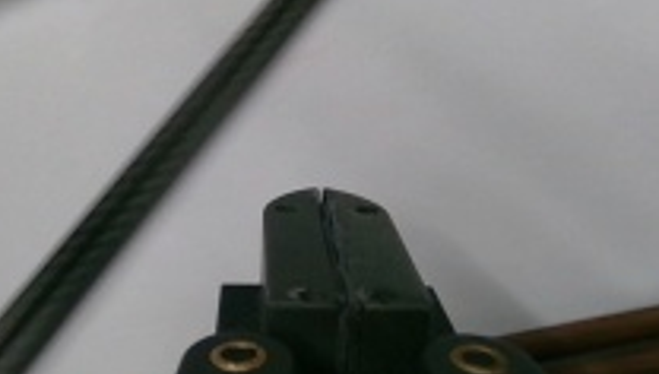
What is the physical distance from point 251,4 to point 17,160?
69 millimetres

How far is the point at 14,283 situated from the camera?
0.145m

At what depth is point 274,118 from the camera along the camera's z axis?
156 mm

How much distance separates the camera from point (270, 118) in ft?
0.513

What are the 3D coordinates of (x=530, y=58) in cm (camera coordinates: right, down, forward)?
(4.3, -2.8, 15.6)

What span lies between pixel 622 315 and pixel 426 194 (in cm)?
4.2

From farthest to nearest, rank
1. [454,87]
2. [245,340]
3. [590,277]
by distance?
1. [454,87]
2. [590,277]
3. [245,340]

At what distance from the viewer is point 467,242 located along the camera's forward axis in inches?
5.50

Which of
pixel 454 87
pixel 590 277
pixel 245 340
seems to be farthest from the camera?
pixel 454 87

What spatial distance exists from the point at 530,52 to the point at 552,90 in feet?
0.035

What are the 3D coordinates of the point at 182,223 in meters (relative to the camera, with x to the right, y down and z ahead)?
(-0.032, 0.008, 0.147)

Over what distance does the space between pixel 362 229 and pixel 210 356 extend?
0.029 metres

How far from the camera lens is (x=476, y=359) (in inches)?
2.76

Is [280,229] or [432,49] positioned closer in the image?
[280,229]

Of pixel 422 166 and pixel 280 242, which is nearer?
pixel 280 242

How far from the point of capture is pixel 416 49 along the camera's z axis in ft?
0.525

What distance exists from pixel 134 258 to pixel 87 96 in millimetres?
46

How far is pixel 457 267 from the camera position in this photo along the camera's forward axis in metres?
0.138

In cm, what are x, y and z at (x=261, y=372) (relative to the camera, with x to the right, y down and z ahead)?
(-0.7, 1.8, 6.5)

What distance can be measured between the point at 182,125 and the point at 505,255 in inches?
2.96

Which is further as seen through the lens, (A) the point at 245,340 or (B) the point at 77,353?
(B) the point at 77,353

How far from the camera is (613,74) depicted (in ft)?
0.500

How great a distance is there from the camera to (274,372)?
0.213 ft
